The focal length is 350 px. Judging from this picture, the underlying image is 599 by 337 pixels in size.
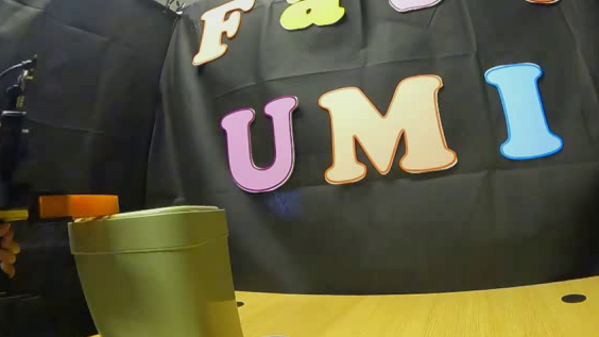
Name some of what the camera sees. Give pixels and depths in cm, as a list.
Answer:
- pale green bin (163, 302): 36.6 cm
- wooden table (449, 323): 53.6 cm

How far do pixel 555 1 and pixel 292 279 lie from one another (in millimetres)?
1286

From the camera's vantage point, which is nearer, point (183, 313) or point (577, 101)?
point (183, 313)

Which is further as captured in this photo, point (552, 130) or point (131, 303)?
point (552, 130)

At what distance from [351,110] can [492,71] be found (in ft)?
1.354

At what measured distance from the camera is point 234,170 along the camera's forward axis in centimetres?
115.6

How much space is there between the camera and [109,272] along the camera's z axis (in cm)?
36.8

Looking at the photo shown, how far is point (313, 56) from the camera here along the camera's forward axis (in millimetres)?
1096

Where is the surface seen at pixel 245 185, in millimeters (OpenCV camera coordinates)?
(-173, 56, 1122)

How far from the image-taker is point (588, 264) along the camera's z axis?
1.957 feet

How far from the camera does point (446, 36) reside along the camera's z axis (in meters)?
0.906

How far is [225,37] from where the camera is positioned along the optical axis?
1.319 m

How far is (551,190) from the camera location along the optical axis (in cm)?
67.4

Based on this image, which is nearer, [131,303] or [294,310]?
[131,303]

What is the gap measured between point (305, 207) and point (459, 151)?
461mm

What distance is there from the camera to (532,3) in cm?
80.0

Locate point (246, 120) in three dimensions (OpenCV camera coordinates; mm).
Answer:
(-179, -186, 1165)

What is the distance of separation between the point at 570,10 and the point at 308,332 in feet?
4.059
